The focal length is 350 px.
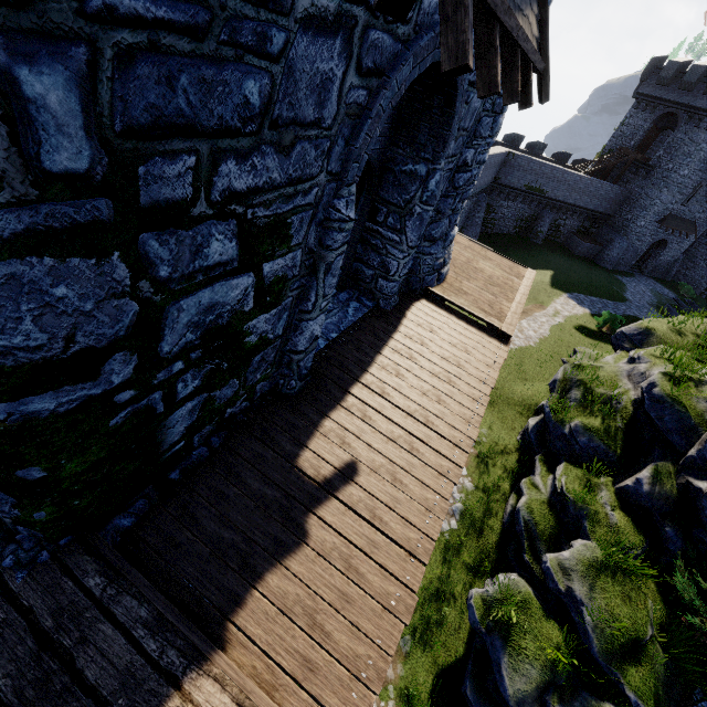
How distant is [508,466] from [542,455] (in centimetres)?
163

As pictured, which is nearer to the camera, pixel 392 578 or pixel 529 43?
pixel 392 578

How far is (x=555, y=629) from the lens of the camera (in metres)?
7.65

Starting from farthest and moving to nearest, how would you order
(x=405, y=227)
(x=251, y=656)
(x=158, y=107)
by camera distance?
(x=405, y=227)
(x=251, y=656)
(x=158, y=107)

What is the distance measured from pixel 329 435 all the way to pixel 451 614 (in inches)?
295

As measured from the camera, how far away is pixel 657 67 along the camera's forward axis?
34.5 m

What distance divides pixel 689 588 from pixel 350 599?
8431 mm

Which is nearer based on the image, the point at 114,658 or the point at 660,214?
the point at 114,658

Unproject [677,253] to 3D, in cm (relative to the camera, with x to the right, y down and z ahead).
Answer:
(3680, -1135, 4012)

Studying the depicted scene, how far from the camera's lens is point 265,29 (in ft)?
6.72

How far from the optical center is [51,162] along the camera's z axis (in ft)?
5.05

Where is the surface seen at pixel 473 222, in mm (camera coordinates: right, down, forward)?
(11359, -12405, 33500)

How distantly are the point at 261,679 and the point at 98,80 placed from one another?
4.19 metres

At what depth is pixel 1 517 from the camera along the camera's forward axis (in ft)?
9.73

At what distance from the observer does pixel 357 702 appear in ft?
9.97

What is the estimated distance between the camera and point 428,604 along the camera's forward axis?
914 cm

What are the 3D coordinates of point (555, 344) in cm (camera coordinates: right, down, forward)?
(1197, -56, 2098)

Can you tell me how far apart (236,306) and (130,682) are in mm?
3046

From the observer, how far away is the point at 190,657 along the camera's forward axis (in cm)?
286

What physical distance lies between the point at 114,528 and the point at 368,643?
2.66m

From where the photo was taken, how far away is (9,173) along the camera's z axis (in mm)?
1442

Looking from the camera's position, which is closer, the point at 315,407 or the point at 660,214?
the point at 315,407

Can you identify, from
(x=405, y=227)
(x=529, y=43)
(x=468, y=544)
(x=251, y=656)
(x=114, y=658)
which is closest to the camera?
(x=114, y=658)
